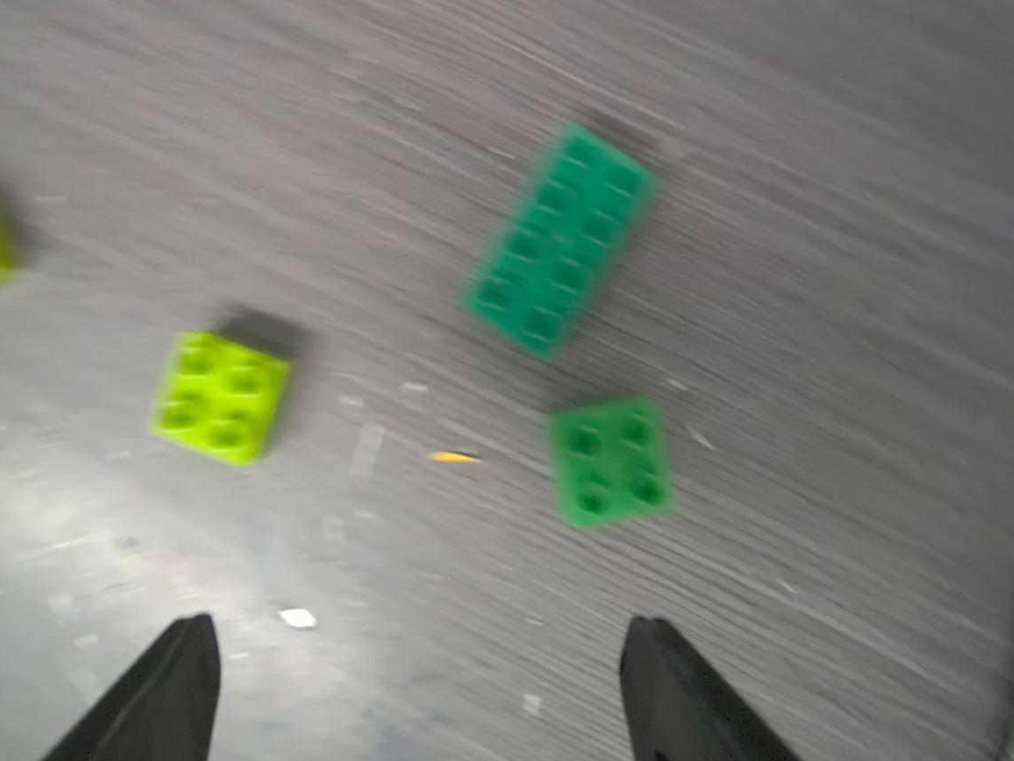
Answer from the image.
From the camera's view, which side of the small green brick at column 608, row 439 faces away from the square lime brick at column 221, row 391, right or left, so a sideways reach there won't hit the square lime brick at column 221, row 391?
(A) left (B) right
(B)
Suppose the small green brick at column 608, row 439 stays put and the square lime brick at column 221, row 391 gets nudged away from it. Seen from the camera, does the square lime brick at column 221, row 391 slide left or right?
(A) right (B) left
(B)
